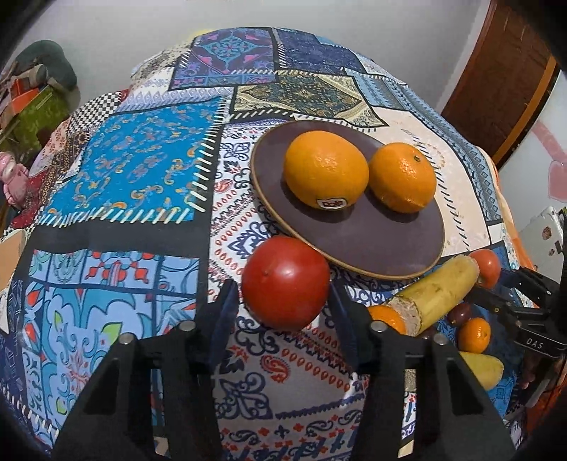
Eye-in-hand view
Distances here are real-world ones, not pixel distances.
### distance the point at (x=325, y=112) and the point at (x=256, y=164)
It comes to 0.192 m.

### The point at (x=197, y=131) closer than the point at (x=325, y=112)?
Yep

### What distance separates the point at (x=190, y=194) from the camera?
It's 0.161 m away.

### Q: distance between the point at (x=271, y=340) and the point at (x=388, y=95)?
I'd say 0.480 m.

